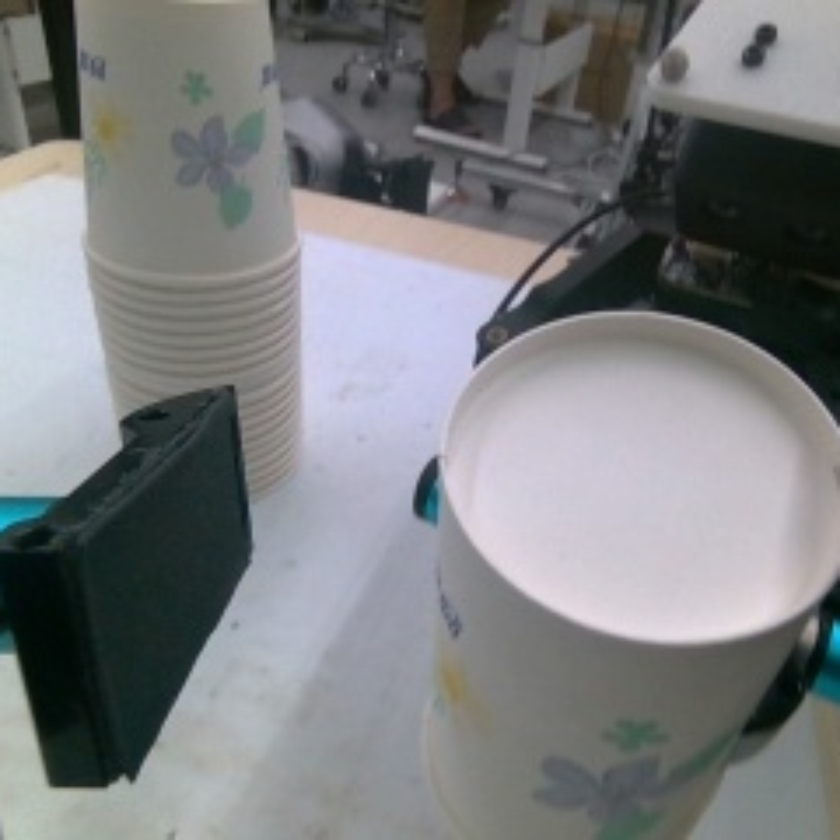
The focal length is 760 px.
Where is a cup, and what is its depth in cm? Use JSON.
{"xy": [176, 61], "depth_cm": 21.0}
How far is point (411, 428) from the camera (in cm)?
35.9
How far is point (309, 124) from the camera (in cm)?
183.8
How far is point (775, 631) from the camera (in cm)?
8.1
